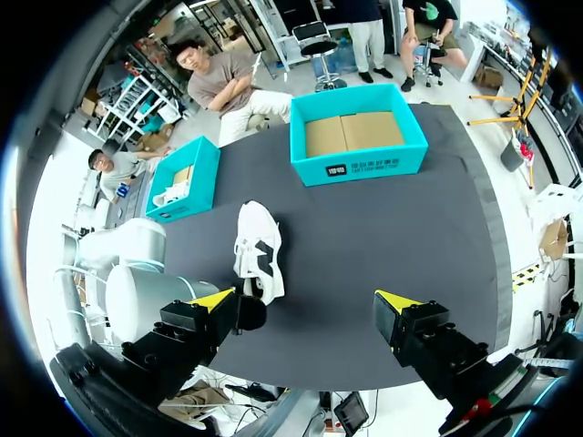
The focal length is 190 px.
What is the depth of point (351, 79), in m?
1.772
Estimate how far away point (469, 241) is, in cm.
41.7
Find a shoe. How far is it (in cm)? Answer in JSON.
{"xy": [257, 248], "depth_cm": 47.4}
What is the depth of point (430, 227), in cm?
46.8
